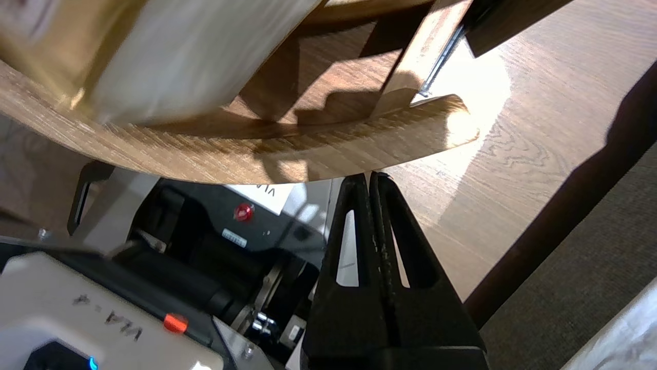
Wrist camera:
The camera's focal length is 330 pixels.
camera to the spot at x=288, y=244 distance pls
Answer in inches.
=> 23.2 inches
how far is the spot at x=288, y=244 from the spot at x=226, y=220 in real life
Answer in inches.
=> 5.1 inches
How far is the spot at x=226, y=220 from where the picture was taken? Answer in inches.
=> 24.2 inches
